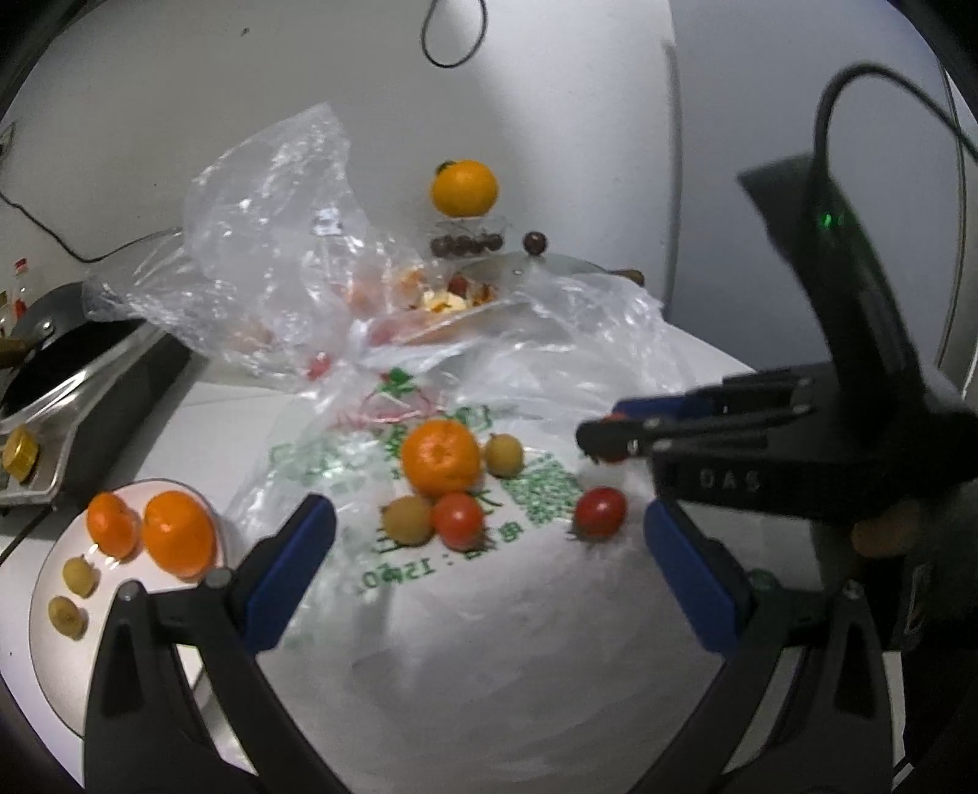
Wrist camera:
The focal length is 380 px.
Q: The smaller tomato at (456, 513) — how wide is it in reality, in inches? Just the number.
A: 1.0
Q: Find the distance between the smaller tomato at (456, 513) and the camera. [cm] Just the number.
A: 16.8
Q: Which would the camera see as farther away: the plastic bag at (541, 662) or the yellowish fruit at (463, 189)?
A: yellowish fruit
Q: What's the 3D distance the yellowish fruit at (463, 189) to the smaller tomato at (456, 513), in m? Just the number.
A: 0.447
